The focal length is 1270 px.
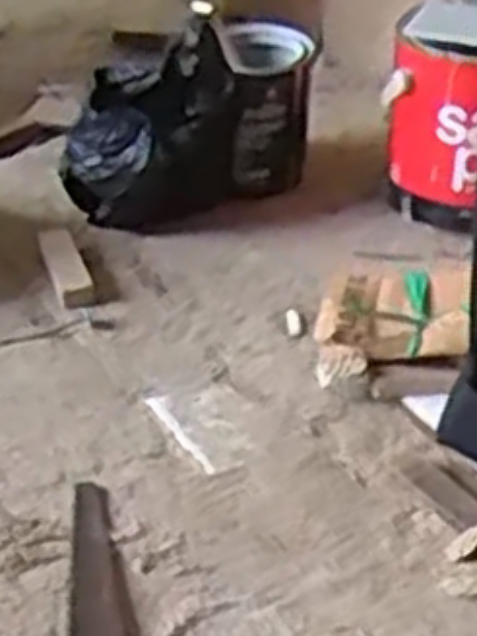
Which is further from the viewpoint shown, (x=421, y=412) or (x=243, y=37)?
(x=243, y=37)

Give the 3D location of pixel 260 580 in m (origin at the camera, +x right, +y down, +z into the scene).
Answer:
(0.014, 0.163, 0.782)

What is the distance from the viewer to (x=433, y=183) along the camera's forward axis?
1.15 metres

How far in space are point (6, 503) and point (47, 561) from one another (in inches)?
2.70

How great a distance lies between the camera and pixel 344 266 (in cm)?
113.0

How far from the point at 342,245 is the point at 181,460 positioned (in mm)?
350

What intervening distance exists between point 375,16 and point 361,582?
2.605 ft

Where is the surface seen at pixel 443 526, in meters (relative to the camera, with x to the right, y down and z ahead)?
(0.133, 0.136, 0.830)

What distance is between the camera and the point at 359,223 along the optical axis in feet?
3.86

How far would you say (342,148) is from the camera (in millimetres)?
1346

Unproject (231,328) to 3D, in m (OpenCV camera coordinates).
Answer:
(-0.006, 0.009, 1.032)

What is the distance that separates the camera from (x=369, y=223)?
117.7 cm

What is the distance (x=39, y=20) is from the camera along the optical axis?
67.30 inches

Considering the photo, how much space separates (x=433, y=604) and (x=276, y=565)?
99 mm

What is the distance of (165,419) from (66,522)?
124 mm

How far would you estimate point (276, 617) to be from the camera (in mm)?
757

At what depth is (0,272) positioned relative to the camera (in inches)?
41.78

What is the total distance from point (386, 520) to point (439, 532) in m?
0.04

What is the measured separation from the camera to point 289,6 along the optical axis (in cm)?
153.7
